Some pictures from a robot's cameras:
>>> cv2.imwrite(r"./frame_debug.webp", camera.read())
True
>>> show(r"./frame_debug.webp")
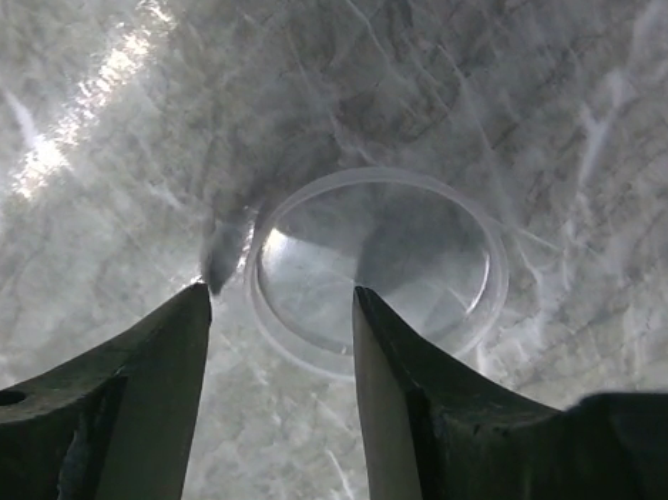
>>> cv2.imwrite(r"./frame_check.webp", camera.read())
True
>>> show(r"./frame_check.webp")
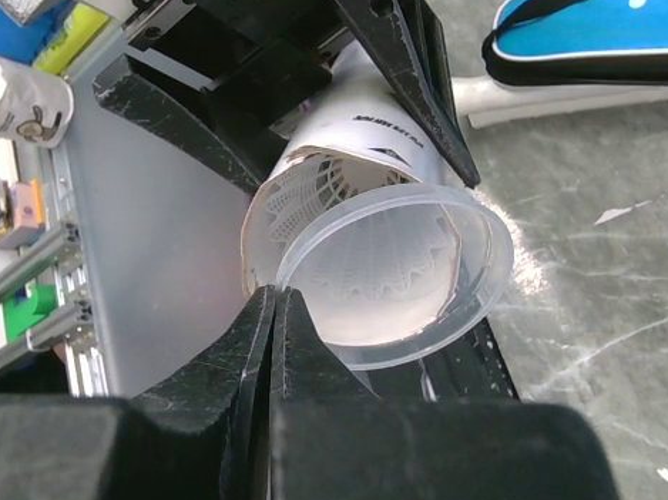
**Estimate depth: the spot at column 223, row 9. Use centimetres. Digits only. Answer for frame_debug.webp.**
11.4

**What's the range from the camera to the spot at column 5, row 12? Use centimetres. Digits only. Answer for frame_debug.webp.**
11.3

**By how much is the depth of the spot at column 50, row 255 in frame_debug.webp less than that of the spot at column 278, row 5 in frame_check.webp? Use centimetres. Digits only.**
5.7

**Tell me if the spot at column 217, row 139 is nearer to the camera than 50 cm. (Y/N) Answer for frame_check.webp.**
Y.

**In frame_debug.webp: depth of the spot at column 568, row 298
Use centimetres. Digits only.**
15.5

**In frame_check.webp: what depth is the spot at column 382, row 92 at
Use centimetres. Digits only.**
22.4

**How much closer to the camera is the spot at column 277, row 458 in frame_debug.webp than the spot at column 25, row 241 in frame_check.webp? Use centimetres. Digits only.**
210.7

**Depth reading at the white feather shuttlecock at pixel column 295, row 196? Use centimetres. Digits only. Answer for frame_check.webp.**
18.0

